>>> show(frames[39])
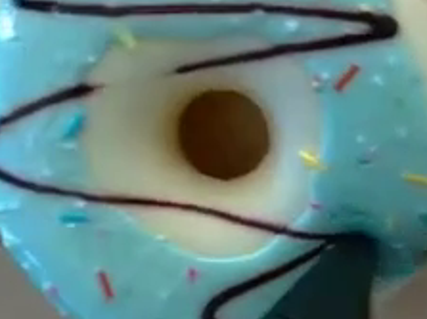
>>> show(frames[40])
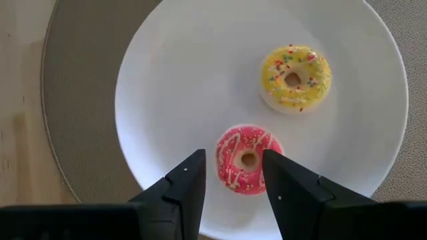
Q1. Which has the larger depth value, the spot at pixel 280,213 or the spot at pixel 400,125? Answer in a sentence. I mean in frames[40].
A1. I'd go with the spot at pixel 400,125.

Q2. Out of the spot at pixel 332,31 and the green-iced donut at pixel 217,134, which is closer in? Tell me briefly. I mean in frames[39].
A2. The spot at pixel 332,31, I think.

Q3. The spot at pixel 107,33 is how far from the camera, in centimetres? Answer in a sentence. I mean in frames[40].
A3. It's roughly 21.1 cm from the lens.

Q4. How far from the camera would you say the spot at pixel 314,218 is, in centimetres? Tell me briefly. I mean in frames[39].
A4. Around 9.9 cm.

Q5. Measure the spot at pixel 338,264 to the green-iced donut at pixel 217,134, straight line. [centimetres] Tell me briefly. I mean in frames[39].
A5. About 4.3 cm.

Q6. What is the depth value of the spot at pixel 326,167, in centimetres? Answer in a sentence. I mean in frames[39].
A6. Its depth is about 9.6 cm.

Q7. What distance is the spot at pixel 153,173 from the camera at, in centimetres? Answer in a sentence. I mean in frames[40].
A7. That's 15.4 cm.

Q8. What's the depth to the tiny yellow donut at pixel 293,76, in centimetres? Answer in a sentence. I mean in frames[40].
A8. It's about 14.6 cm away.

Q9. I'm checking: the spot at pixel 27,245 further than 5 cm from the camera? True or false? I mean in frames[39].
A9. True.

